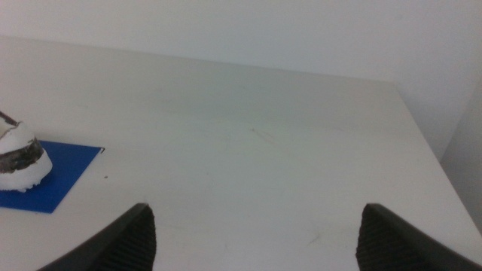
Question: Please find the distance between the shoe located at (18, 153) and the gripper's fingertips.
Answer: Looks like 28.2 cm.

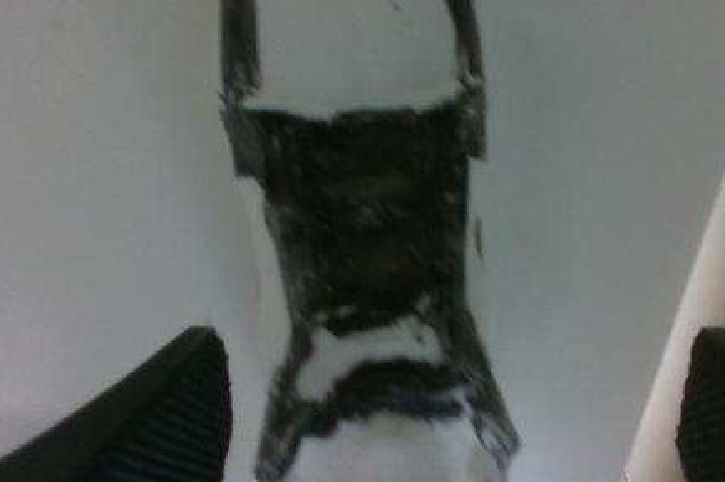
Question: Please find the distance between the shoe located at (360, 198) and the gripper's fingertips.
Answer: Looks like 3.5 cm.

